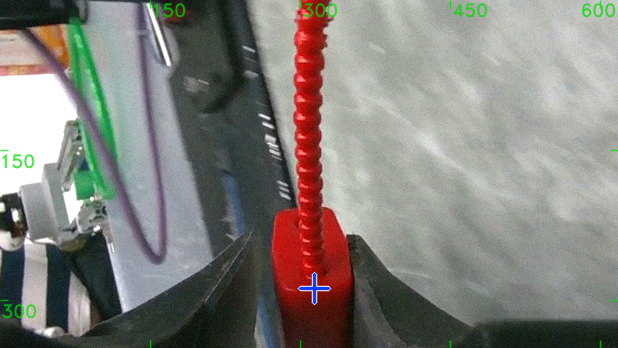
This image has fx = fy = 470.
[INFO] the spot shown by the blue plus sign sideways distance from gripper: Right: 0.5 cm.
